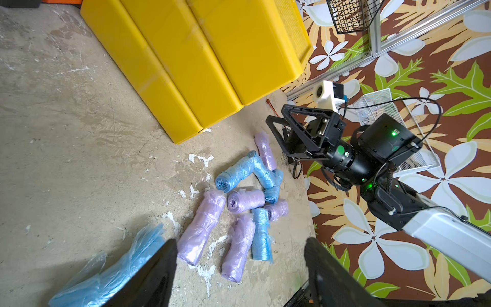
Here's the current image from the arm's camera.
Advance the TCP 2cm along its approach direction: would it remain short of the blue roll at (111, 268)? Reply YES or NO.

YES

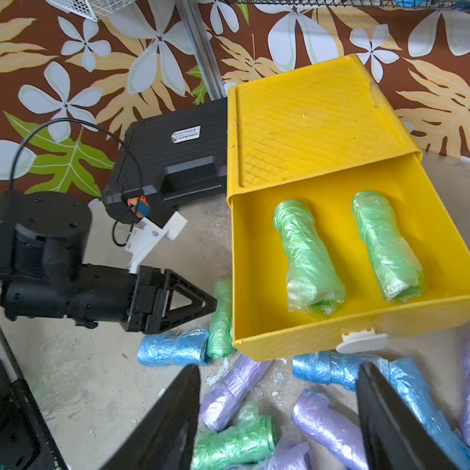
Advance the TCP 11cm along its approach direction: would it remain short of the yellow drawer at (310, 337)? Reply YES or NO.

NO

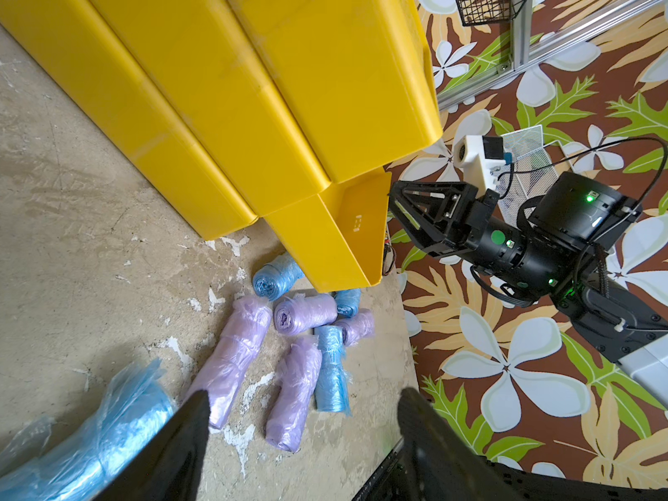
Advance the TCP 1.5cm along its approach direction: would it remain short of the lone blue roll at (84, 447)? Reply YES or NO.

YES

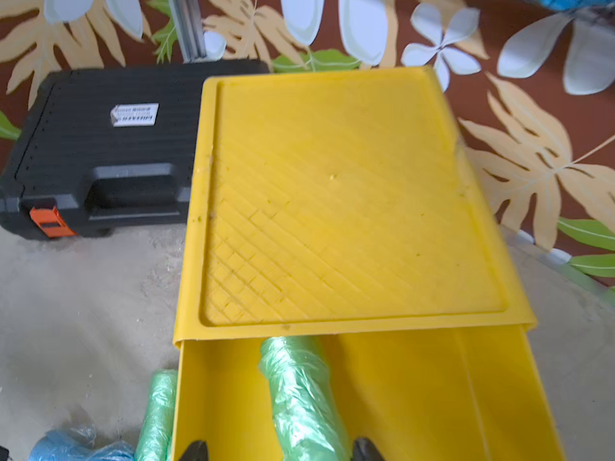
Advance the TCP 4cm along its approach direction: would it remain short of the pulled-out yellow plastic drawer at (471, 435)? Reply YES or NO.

YES

